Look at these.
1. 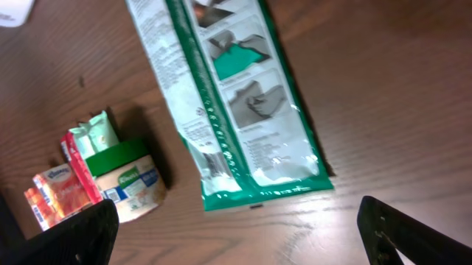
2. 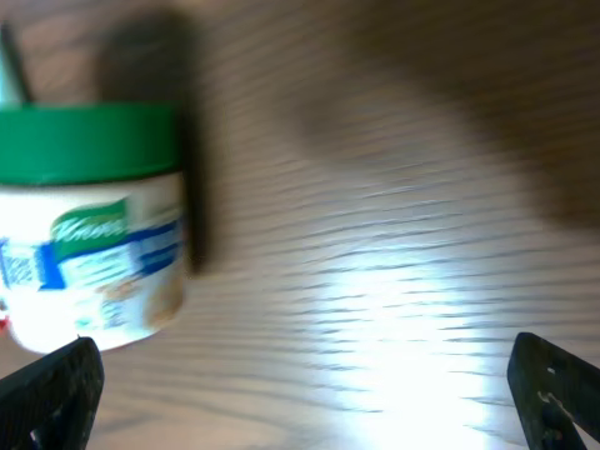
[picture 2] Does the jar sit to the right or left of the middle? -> Left
